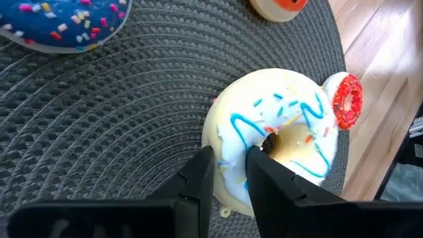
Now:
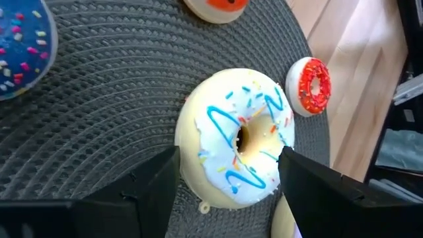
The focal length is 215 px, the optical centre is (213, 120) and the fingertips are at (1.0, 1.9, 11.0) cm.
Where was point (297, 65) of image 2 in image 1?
[334, 78]
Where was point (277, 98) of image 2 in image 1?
[316, 105]
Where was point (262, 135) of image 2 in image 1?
[296, 144]
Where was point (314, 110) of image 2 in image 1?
[343, 125]
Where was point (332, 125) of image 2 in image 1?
[351, 144]
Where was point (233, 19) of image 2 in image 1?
[287, 20]
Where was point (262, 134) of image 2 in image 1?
[295, 143]
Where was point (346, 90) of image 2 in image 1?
[369, 113]
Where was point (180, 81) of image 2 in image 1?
[227, 71]
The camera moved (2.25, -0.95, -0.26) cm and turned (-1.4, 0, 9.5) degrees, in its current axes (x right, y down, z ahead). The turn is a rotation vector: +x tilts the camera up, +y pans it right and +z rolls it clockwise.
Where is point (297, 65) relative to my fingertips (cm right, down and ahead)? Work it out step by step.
Same point in image 1: (334, 78)
Lens distortion: small
Without the rotation = (334, 78) rotated by (1.4, 0, -9.5) degrees = (326, 53)
Shift in x = 326 − 297 = 29 px
Pixels from centre = 326 − 213 = 113 px
Depth = (focal length × move right − pixels from centre × move ahead) ÷ shift = (215 × 2.25 − 113 × (-0.26)) ÷ 29 = (483.75 − (-29.38)) ÷ 29 = 513.13 ÷ 29 = 17.7 cm
Right of the camera = (x − centre x) × depth ÷ focal length = (297 − 213) × 17.7 ÷ 215 = 6.9 cm
Down from the camera = (y − centre y) × depth ÷ focal length = (65 − 120) × 17.7 ÷ 215 = -4.5 cm
From the fingertips = (right, down, depth) − fingertips = (6.9, -4.5, 17.7) − (1.0, 1.9, 11.0) = (5.9, -6.4, 6.7) cm
Between the fingers? no
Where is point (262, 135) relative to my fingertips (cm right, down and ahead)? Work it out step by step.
Same point in image 1: (296, 144)
Lens distortion: small
Without the rotation = (296, 144) rotated by (1.4, 0, -9.5) degrees = (298, 125)
Shift in x = 298 − 262 = 36 px
Pixels from centre = 298 − 213 = 85 px
Depth = (focal length × move right − pixels from centre × move ahead) ÷ shift = (215 × 2.25 − 85 × (-0.26)) ÷ 36 = (483.75 − (-22.1)) ÷ 36 = 505.85 ÷ 36 = 14.1 cm
Right of the camera = (x − centre x) × depth ÷ focal length = (262 − 213) × 14.1 ÷ 215 = 3.2 cm
Down from the camera = (y − centre y) × depth ÷ focal length = (135 − 120) × 14.1 ÷ 215 = 1.0 cm
From the fingertips = (right, down, depth) − fingertips = (3.2, 1.0, 14.1) − (1.0, 1.9, 11.0) = (2.2, -0.9, 3.1) cm
Between the fingers? no
